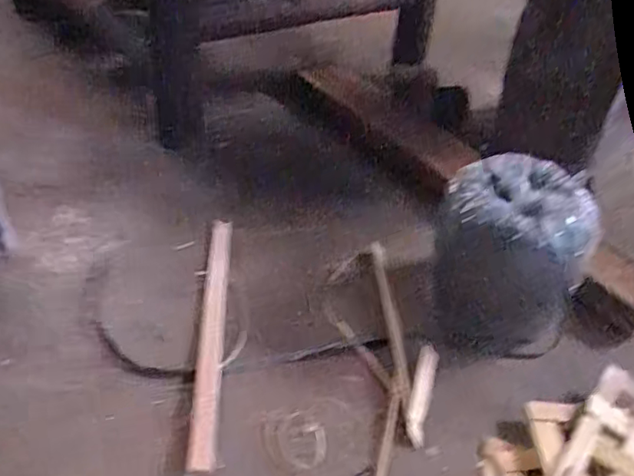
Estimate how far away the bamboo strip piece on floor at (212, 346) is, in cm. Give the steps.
Endpoints: (218, 220), (200, 471)
Real span ≈ 31.9 cm
Span in the image = √((218 − 200)² + (471 − 220)²) = 252 px
Focal length ≈ 610 px
Depth = focal length × real span ÷ span in the image = 610 × 31.9 ÷ 252 = 77.2 cm
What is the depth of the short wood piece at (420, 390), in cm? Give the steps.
Endpoints: (430, 343), (412, 444)
Real span ≈ 11.8 cm
Span in the image = √((430 − 412)² + (444 − 343)²) = 103 px
Depth = focal length × real span ÷ span in the image = 610 × 11.8 ÷ 103 = 69.9 cm
